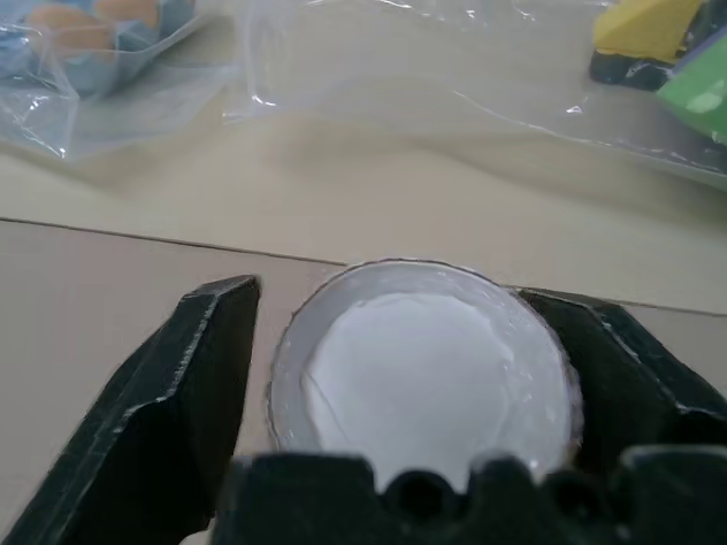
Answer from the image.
1. Is pixel x=123, y=238 located more distant from the camera compared to pixel x=465, y=442?
yes
2. Say the depth of pixel x=443, y=434. [millimeters] Use a full sentence.
In this image, the depth of pixel x=443, y=434 is roughly 76 mm.
3. So is pixel x=496, y=436 further from the camera than 50 mm, would you say?
yes
4. Find the distance between pixel x=326, y=348 and the camera. [millimeters] Use a full sentence.
The range from the camera to pixel x=326, y=348 is 84 mm.
5. What's the camera's distance to pixel x=392, y=288? [millimeters] Use a full sentence.
Looking through the camera, pixel x=392, y=288 is about 90 mm away.
